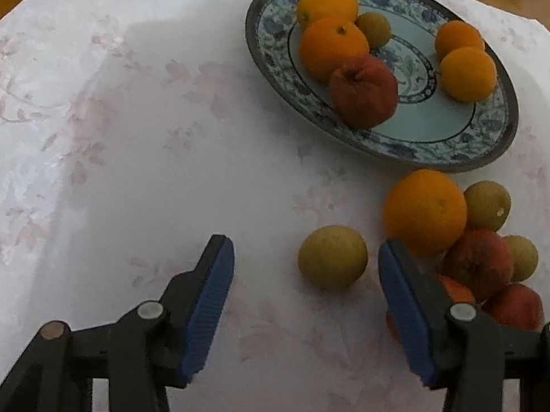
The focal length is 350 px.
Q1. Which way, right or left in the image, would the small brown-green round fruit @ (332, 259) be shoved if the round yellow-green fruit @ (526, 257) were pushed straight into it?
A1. Left.

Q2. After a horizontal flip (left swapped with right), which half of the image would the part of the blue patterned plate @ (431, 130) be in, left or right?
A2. Left.

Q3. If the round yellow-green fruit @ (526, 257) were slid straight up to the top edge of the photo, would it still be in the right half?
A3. Yes.

